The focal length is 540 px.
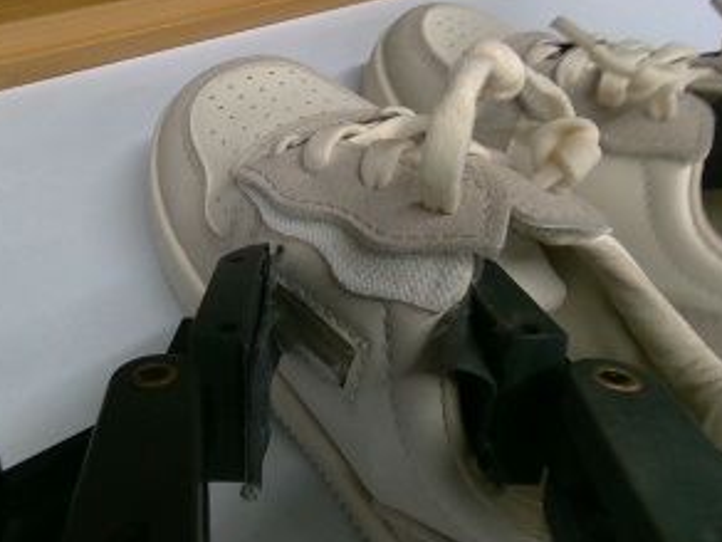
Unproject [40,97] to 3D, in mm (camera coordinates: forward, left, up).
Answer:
(165, 105, 57)

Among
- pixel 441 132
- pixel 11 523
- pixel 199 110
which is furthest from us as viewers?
pixel 199 110

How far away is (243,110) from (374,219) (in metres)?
0.053

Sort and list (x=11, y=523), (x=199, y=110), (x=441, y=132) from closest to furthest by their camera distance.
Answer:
1. (x=11, y=523)
2. (x=441, y=132)
3. (x=199, y=110)

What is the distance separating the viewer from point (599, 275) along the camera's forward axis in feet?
0.322

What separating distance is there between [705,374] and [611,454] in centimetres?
4.2

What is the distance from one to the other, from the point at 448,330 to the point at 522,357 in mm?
13

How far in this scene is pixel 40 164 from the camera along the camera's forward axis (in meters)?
0.151

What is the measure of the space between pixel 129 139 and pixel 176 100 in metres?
0.052

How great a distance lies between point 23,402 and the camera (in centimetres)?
11.7

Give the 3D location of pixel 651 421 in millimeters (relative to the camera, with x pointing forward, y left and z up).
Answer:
(65, -33, -17)

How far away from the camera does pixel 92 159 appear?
15.8 centimetres

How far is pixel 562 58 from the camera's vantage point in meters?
0.146

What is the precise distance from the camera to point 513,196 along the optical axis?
0.296 feet

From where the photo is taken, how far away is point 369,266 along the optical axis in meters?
0.085

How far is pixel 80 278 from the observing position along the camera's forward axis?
13.7cm

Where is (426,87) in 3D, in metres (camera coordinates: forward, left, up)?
(0.165, -0.019, 0.056)

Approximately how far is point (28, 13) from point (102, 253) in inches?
4.07

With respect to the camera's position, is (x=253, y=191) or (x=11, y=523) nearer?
(x=11, y=523)

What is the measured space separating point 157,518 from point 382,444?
4.7 cm

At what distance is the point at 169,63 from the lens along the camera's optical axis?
189 mm

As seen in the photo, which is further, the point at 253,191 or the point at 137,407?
the point at 253,191

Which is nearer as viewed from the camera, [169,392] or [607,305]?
[169,392]
